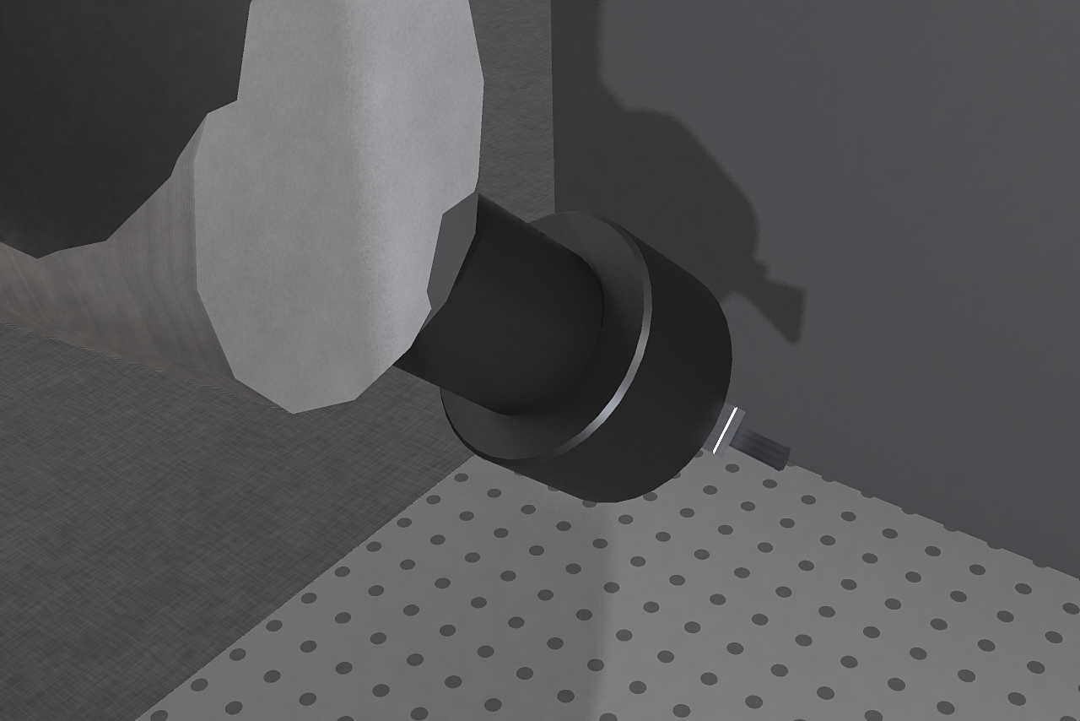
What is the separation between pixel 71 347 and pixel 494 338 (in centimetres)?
189.7

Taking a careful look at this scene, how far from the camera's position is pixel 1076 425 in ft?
1.873

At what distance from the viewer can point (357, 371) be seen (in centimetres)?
31.0

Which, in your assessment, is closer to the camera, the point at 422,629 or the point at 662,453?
the point at 662,453

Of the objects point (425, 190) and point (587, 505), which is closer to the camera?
point (425, 190)

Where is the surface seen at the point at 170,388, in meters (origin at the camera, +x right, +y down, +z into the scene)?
(-0.557, 0.043, 2.018)

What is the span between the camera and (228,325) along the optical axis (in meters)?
0.262

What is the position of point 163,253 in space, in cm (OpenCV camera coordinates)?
(-7.1, -2.0, 25.2)

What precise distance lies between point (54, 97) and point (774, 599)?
1.513ft

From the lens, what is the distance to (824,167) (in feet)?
1.932

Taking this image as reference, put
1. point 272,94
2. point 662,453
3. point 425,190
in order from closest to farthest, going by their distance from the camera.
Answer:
point 272,94, point 425,190, point 662,453

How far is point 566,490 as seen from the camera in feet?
1.422

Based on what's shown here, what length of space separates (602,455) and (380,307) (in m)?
0.115

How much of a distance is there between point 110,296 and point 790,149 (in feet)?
1.283

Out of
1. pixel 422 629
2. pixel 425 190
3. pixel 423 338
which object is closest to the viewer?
pixel 425 190

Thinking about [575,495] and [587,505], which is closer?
[575,495]

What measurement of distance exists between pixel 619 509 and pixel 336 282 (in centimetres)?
38.2

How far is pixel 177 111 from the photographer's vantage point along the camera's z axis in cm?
23.2

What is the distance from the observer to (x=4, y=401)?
2.001 meters

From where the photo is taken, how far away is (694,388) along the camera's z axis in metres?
0.411

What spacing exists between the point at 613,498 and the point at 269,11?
0.743 ft

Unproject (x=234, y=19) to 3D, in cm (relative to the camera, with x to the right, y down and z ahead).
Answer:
(-5.4, -6.1, 23.9)

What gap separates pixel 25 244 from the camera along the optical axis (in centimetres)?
25.9
